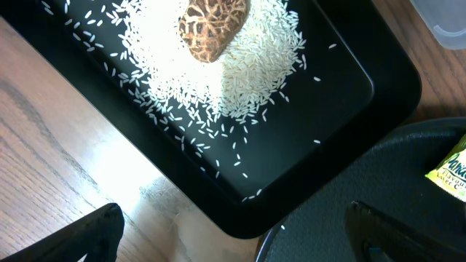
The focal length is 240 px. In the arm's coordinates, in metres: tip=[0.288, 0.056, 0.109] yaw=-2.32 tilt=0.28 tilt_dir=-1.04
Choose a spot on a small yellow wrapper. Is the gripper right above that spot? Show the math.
Small yellow wrapper: at (447, 175)
Where the gripper would land: (222, 144)
Error right in the picture ≈ 0.208 m
Error up in the picture ≈ -0.028 m
Picture right, in the arm's axes = (cos(yaw), sin(yaw)) = (cos(-2.32), sin(-2.32)) = (-0.681, -0.732)
Picture up, in the arm's axes = (-sin(yaw), cos(yaw)) = (0.732, -0.681)
Move = error right × picture right + error up × picture up = 0.208 × (-0.681, -0.732) + (-0.028) × (0.732, -0.681) = (-0.162, -0.133) m
New position = tip + move = (0.288, 0.056) + (-0.162, -0.133) = (0.126, -0.077) m
Distance to move = √((-0.162)² + (-0.133)²) = 0.210 m
Lined up (within 0.02 m)? 0.210 ≥ 0.02, so no
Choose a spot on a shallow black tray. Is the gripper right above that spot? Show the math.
Shallow black tray: at (344, 110)
Where the gripper would land: (222, 144)
Error right in the picture ≈ 0.109 m
Error up in the picture ≈ 0.031 m
Picture right, in the arm's axes = (cos(yaw), sin(yaw)) = (cos(-2.32), sin(-2.32)) = (-0.681, -0.732)
Picture up, in the arm's axes = (-sin(yaw), cos(yaw)) = (0.732, -0.681)
Move = error right × picture right + error up × picture up = 0.109 × (-0.681, -0.732) + 0.031 × (0.732, -0.681) = (-0.052, -0.101) m
New position = tip + move = (0.288, 0.056) + (-0.052, -0.101) = (0.236, -0.045) m
Distance to move = √((-0.052)² + (-0.101)²) = 0.114 m
Lined up (within 0.02 m)? 0.114 ≥ 0.02, so no
